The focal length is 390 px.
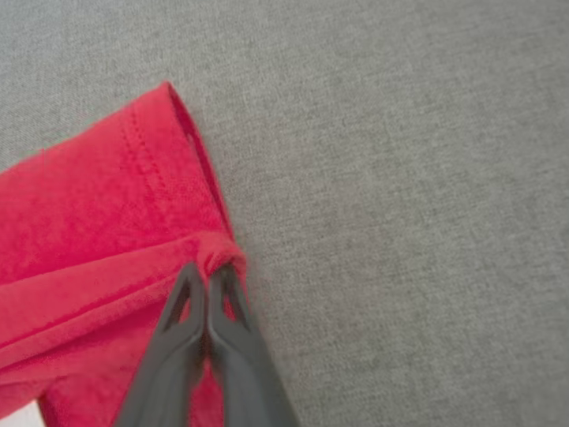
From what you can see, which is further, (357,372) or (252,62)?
(252,62)

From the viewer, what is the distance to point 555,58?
0.139 meters

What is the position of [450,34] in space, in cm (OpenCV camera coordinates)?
(5.4, -6.0, 14.1)

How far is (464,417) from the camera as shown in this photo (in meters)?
0.106

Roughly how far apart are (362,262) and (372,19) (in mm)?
86

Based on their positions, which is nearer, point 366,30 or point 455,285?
point 455,285

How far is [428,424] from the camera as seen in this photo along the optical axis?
0.347ft

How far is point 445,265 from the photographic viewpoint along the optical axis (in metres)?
0.117

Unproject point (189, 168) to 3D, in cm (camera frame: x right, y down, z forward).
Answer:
(-2.9, -1.3, 11.3)

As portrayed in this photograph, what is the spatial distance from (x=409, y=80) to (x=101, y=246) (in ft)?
0.367

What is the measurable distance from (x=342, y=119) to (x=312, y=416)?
0.297ft

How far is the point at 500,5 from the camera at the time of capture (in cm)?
14.5

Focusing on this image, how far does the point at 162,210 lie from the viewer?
0.363 ft

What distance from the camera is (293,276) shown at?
0.117 meters

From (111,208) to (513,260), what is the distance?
0.116 meters

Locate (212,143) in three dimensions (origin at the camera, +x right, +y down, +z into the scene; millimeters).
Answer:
(-25, -24, 130)

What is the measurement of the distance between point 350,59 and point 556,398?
0.378 feet

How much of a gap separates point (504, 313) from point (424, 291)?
0.022 meters

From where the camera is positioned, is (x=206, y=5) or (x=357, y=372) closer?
(x=357, y=372)

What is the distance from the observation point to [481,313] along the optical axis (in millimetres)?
114

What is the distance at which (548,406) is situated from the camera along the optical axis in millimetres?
107
